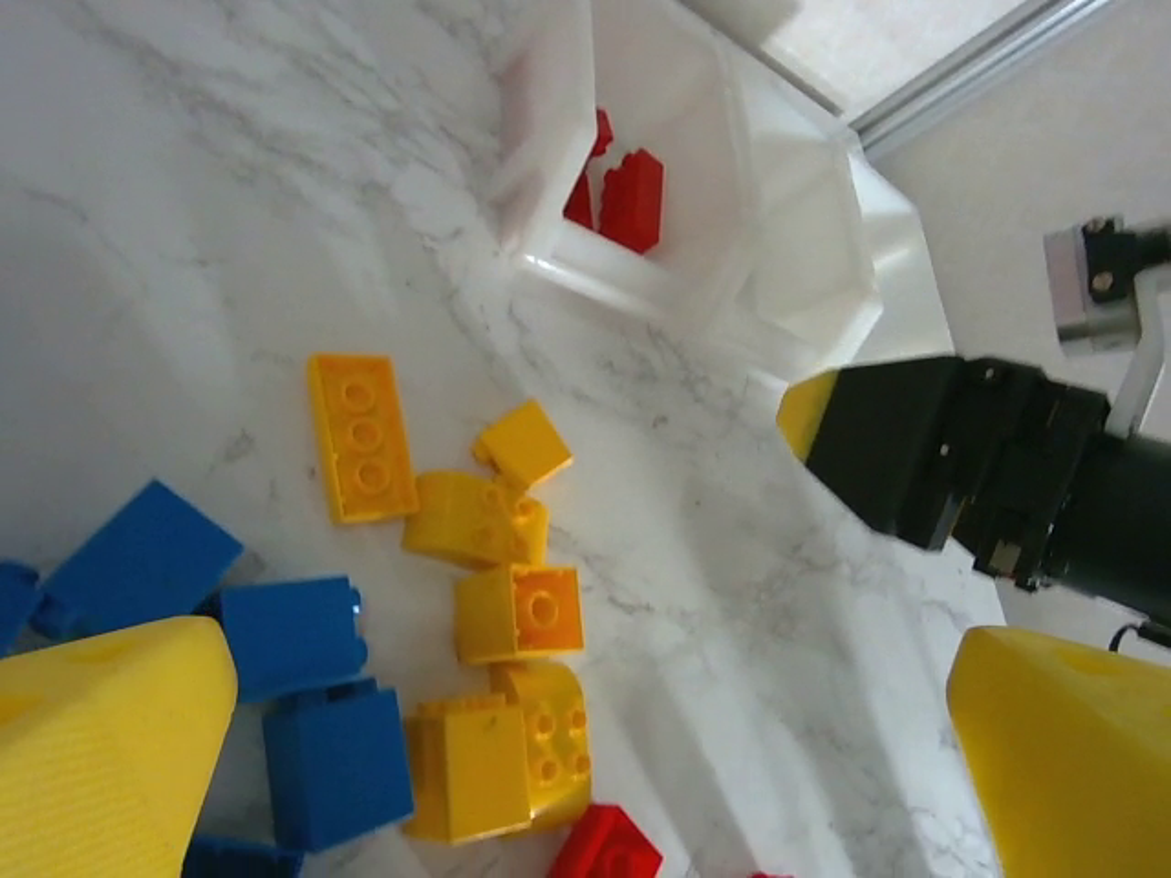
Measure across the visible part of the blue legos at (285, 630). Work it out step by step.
Physical size ≈ 3.2 cm
Opposite edges: (278, 582), (294, 692)
Size in pixels = √((294 - 278)² + (692 - 582)²) = 111 px
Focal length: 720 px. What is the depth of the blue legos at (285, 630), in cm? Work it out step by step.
Depth = focal length × physical size / size in pixels = 720 × 3.2 / 111 = 20.8 cm
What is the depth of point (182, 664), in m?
0.082
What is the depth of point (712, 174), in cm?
40.5
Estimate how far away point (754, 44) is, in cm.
69.6
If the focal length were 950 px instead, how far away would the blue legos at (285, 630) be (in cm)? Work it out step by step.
Depth = focal length × physical size / size in pixels = 950 × 3.2 / 111 = 27.4 cm
